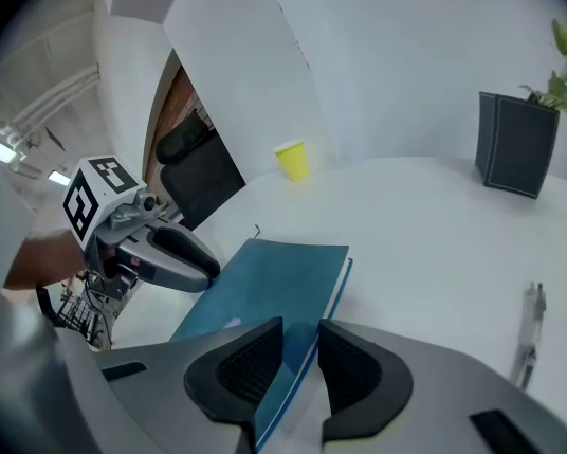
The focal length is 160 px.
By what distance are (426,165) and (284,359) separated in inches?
13.08

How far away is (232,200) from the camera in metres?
0.449

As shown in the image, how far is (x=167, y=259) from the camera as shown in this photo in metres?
0.145

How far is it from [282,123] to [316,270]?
38.0 cm

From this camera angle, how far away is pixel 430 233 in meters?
0.116

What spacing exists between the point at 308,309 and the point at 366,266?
0.207ft

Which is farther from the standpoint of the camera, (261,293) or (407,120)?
(407,120)

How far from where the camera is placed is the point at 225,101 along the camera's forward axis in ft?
1.348

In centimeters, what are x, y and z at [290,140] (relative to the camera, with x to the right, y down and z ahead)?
(1.4, -22.4, 38.9)

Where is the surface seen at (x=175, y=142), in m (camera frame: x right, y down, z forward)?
(-0.553, -0.433, 0.699)

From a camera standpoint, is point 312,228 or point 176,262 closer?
point 176,262

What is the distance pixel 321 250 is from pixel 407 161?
256 mm

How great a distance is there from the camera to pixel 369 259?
0.421 ft

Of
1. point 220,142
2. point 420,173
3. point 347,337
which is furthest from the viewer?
point 220,142

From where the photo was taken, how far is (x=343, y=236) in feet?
0.539

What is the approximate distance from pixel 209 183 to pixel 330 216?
0.730 metres

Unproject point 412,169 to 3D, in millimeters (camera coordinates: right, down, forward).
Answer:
(206, -99, 208)

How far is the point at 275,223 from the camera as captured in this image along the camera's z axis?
0.807 feet

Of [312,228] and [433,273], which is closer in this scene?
[433,273]

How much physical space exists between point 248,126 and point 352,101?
304mm

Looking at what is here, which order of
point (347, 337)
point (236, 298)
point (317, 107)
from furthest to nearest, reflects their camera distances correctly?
point (317, 107)
point (236, 298)
point (347, 337)

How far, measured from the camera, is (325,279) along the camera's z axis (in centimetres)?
12.2

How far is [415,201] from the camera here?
155mm
